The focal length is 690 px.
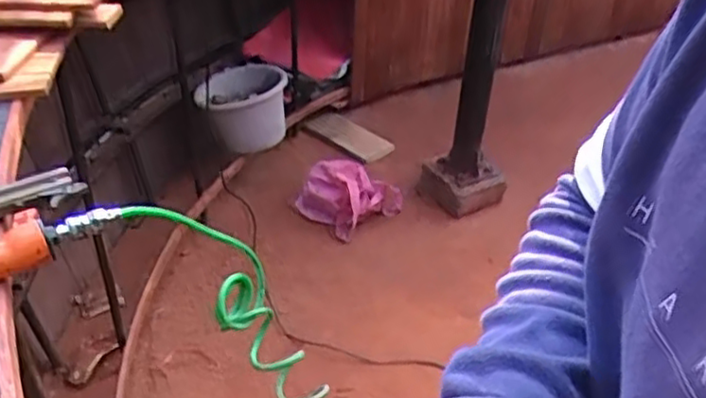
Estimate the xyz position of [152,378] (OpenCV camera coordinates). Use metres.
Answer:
(-0.450, 0.404, 1.559)

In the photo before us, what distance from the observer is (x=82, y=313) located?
1.676 m

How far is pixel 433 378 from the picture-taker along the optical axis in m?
1.592

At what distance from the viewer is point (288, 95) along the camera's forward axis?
2.035 metres

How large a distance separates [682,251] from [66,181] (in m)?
0.611

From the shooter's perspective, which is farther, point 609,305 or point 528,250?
point 528,250

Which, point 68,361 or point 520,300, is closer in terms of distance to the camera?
point 520,300

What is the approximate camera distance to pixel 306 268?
1.775 metres

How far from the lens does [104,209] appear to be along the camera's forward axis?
2.135 feet

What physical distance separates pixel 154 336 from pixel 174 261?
0.224 meters

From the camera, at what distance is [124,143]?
1.889m

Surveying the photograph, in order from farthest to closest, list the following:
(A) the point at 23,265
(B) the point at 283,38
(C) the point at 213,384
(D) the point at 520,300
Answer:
(B) the point at 283,38 > (C) the point at 213,384 > (A) the point at 23,265 > (D) the point at 520,300

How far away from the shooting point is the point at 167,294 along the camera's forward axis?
5.550 feet

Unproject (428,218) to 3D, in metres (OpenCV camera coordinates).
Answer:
(0.217, 0.057, 2.008)

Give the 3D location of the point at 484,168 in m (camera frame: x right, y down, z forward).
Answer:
(0.376, -0.087, 1.995)

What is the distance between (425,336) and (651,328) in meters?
1.572

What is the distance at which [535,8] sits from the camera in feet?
8.245

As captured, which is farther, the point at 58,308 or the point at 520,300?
the point at 58,308

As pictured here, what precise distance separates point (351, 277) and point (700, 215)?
1550mm

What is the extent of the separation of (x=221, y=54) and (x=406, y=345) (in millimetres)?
1053

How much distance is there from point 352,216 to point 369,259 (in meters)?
0.133

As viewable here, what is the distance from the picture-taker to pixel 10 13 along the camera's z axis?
981 mm

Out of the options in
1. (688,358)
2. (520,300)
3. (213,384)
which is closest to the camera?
(688,358)
